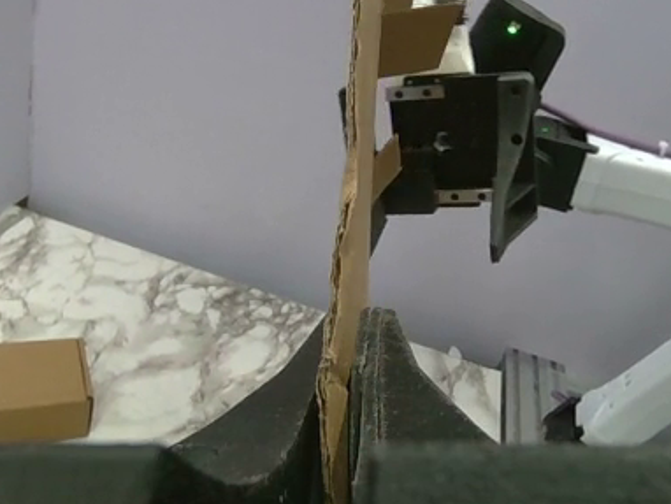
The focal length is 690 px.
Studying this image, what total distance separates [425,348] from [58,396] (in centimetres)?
49.3

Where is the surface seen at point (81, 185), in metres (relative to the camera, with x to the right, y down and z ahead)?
(-0.367, -0.097, 1.030)

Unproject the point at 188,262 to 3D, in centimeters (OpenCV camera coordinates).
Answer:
(-21.6, 1.5, 104.9)

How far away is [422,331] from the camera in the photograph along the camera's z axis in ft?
3.341

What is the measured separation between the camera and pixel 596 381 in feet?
3.286

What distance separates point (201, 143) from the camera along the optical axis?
0.954 metres

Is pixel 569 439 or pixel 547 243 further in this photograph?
pixel 547 243

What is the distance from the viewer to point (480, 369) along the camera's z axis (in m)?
0.959

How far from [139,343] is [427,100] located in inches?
20.40

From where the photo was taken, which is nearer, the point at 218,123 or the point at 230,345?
the point at 230,345

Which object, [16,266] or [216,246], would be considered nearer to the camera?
[16,266]

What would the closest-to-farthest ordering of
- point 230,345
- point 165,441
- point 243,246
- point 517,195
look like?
point 517,195 < point 165,441 < point 230,345 < point 243,246

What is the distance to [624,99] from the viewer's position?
790 mm

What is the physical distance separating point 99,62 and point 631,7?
2.211 ft

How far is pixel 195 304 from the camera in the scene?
92.8 centimetres

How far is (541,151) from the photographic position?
1.729 ft

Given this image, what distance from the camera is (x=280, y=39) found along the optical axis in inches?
33.96

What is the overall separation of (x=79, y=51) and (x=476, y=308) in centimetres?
64.5

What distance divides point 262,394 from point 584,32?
0.779 m

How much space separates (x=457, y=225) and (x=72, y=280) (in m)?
0.507

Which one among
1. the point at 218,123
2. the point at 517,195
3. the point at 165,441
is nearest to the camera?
the point at 517,195

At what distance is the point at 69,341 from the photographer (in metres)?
0.742

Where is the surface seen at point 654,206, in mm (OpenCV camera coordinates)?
(250, -36, 520)
